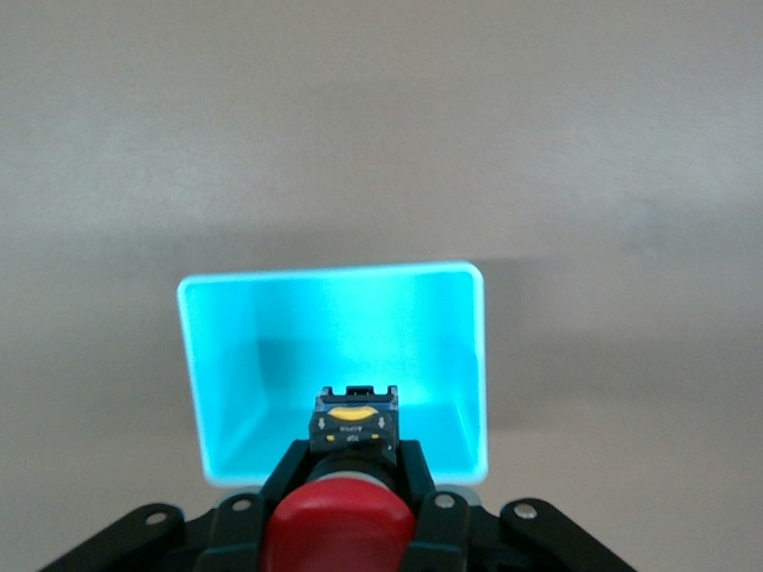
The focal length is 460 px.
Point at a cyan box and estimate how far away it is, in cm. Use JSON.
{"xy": [271, 336], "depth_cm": 29.4}
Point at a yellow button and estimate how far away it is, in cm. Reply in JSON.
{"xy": [346, 414], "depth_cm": 14.7}
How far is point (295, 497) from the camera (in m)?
0.110
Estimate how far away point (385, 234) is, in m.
0.280
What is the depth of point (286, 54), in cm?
26.5
